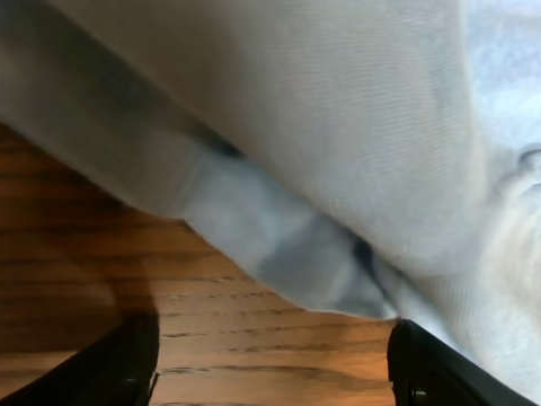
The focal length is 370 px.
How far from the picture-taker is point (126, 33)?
0.250 feet

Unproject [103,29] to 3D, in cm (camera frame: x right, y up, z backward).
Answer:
(-3.4, 3.6, -7.5)

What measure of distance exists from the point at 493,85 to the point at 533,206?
4.8cm

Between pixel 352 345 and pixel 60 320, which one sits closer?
pixel 60 320

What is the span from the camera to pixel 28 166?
79 mm

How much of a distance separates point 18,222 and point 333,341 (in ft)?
0.30

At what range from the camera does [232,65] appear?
79 millimetres

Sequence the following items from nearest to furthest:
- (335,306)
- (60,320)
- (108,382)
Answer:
(108,382) → (60,320) → (335,306)

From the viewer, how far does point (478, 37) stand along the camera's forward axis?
0.10 metres

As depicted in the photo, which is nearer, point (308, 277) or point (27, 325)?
point (27, 325)

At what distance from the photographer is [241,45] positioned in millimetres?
77

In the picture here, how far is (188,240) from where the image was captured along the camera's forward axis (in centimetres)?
9.4

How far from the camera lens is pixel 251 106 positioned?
0.269 ft

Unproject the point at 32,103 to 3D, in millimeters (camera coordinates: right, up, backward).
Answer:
(-50, 21, -76)

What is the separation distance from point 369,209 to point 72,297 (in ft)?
0.26

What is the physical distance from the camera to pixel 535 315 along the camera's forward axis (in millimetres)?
138
